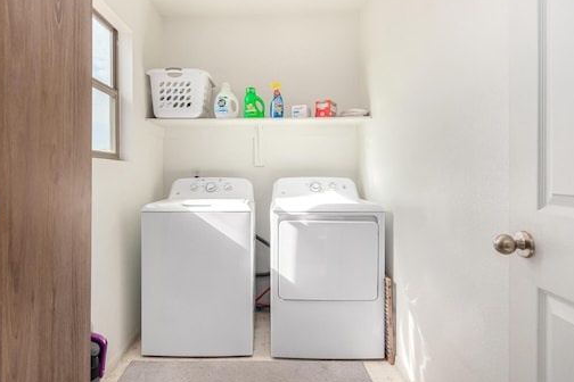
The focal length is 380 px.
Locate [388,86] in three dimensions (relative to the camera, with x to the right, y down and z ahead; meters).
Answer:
(0.61, -0.63, 2.28)

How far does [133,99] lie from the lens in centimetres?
234

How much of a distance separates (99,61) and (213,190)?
1143 mm

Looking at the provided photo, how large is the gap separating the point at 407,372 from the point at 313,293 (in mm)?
615

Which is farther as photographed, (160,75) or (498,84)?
(160,75)

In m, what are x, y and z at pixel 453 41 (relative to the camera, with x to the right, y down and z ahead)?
(0.64, -0.58, 1.46)

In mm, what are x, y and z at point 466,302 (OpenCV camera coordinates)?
(637, 398, 1412)

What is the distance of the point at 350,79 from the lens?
308cm

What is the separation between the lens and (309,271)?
2.27 m

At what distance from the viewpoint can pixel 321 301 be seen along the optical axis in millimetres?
2274

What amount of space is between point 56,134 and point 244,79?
7.89 feet

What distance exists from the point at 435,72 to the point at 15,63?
1.52 metres

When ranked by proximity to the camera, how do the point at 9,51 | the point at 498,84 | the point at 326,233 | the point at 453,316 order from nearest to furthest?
the point at 9,51 < the point at 498,84 < the point at 453,316 < the point at 326,233

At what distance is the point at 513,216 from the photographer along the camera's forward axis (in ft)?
3.19

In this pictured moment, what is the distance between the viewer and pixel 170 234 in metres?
2.22

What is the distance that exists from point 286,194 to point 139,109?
1201mm

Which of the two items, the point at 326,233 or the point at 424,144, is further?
the point at 326,233

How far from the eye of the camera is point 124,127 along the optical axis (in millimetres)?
2310

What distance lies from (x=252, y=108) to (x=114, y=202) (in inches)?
46.6

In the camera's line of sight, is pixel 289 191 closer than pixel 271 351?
No

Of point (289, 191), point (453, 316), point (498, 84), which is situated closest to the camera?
point (498, 84)

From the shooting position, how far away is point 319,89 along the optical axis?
3075 mm

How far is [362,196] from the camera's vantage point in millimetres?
2987
